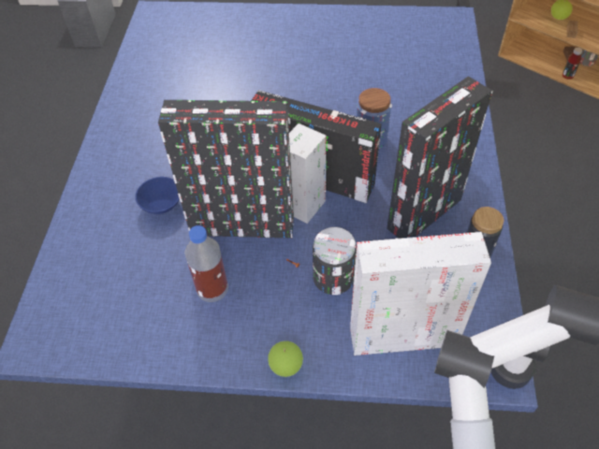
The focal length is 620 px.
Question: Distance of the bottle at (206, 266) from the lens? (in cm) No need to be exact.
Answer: 112

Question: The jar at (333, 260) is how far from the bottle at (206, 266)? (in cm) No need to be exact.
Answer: 23

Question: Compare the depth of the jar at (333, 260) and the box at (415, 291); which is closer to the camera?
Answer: box

